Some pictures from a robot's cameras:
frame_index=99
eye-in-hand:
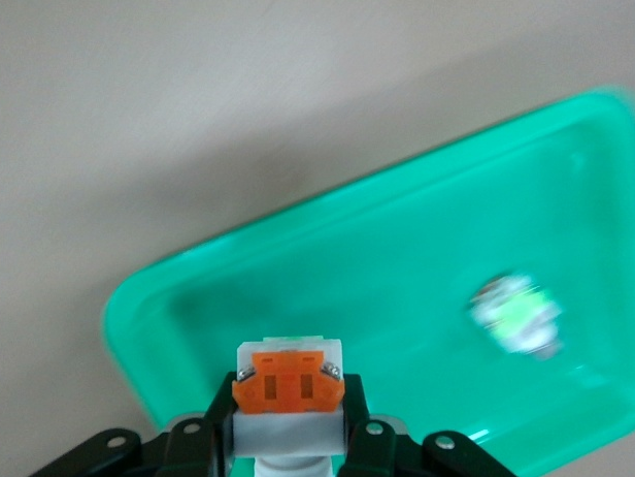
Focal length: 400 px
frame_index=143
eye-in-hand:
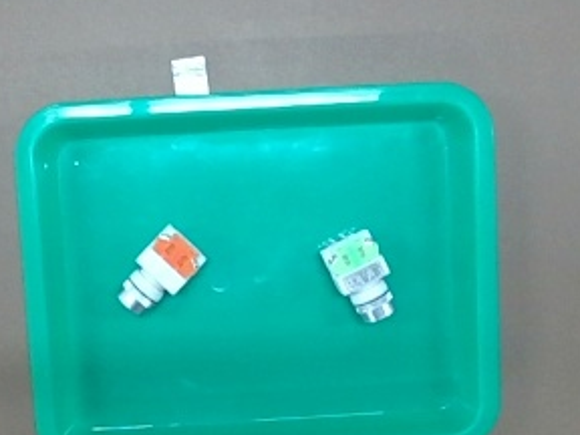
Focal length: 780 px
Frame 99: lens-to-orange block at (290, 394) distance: 13 centimeters
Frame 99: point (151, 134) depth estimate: 22 centimeters
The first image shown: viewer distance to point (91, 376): 24 centimeters
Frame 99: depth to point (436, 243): 26 centimeters
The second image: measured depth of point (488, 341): 57 centimeters
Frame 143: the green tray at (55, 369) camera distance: 54 centimeters
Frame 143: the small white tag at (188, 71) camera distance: 57 centimeters
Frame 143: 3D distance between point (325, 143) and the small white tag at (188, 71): 11 centimeters
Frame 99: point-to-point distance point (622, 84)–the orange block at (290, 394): 29 centimeters
